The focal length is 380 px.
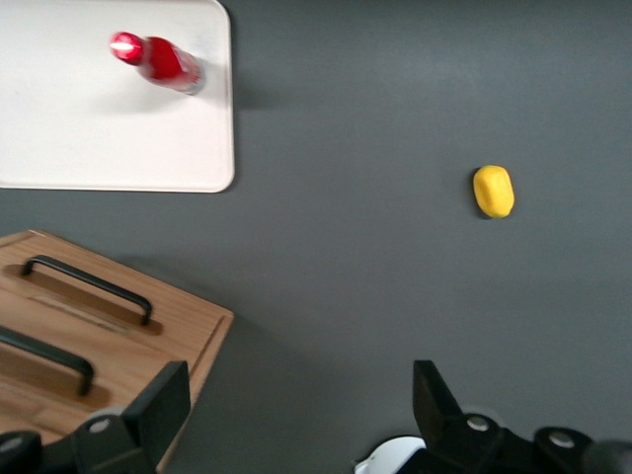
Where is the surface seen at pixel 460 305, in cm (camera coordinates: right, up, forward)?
(23.7, -11.6, 64.4)

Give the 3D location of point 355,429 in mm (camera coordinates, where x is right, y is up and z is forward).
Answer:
(65, -357, 704)

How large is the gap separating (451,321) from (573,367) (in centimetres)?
25.2

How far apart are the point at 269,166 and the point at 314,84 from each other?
13.6 cm

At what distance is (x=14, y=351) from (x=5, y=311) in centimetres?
7.6

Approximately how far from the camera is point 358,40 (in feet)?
1.749

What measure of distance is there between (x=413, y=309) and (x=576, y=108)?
0.397m

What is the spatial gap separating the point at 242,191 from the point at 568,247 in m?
0.537

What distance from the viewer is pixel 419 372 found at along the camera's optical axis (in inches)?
5.11

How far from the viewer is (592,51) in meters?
0.546

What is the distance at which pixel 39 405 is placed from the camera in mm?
328

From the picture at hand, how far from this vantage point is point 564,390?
0.695 m

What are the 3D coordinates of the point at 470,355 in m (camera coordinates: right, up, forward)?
(0.265, -0.208, 0.670)

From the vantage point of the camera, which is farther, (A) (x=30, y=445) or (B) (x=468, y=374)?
(B) (x=468, y=374)

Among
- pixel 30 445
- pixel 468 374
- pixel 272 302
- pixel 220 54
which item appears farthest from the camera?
pixel 468 374

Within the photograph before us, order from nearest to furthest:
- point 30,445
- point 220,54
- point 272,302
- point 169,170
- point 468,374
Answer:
1. point 30,445
2. point 220,54
3. point 169,170
4. point 272,302
5. point 468,374

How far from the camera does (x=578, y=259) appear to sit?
0.628 metres

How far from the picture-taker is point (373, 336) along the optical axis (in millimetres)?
655

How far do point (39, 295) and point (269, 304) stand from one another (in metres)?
0.314

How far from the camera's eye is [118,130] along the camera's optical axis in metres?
0.555

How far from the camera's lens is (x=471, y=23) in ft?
1.743

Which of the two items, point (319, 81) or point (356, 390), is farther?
point (356, 390)
